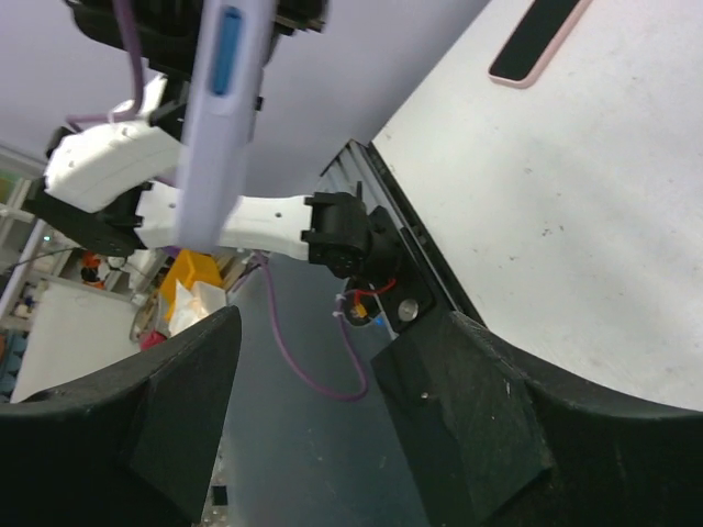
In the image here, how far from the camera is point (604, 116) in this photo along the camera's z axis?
438 mm

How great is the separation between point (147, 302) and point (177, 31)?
2.764 meters

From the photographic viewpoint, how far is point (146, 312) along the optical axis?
107.40 inches

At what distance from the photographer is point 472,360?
111 millimetres

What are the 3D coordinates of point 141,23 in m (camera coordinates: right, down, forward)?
(-0.123, -0.140, 0.252)

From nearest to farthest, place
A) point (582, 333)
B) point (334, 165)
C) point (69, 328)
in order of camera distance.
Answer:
1. point (582, 333)
2. point (334, 165)
3. point (69, 328)

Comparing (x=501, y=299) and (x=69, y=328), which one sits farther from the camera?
(x=69, y=328)

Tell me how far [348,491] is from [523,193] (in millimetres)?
411

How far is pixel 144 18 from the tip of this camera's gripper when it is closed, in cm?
22.1

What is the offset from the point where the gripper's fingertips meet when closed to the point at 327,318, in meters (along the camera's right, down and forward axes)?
(-0.030, 0.069, 0.518)

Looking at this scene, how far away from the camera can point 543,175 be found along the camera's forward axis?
47.1 cm

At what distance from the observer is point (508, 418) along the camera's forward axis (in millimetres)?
87

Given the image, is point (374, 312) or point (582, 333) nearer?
point (582, 333)

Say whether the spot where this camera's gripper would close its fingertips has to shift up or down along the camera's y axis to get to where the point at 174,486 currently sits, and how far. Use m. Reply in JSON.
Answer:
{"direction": "down", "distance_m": 0.029}

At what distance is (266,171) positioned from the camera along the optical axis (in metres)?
0.786

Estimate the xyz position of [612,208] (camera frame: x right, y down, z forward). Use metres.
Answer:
(0.248, -0.051, 0.404)

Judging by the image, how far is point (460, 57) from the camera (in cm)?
63.9

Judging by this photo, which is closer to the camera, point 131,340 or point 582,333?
point 582,333

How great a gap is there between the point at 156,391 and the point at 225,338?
47 millimetres

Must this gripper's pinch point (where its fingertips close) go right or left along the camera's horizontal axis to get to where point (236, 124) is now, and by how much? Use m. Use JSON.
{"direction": "left", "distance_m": 0.028}

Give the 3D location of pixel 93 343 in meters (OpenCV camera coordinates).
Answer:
(-1.500, 0.477, 2.518)

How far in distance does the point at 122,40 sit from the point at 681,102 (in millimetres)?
459

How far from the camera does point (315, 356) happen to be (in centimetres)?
66.1

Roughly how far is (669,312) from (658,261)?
44 millimetres

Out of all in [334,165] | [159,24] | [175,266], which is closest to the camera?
[159,24]

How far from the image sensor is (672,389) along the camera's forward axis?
32.6 cm

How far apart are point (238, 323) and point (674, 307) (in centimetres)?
35.6
